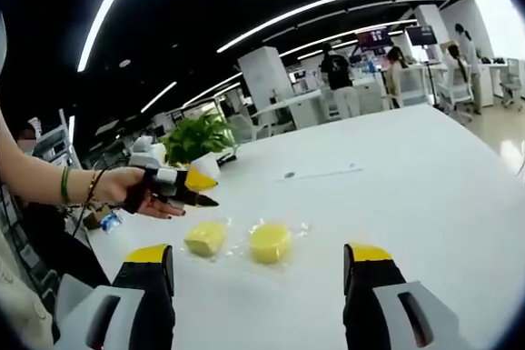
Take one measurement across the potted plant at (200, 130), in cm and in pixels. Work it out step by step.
Actual size ≈ 25.4 cm
Edges: (190, 164), (206, 112)
Apparent size = √((206 - 190)² + (164 - 112)²) = 54 px
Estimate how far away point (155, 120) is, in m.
5.493
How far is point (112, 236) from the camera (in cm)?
70.4
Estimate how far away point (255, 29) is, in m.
3.446
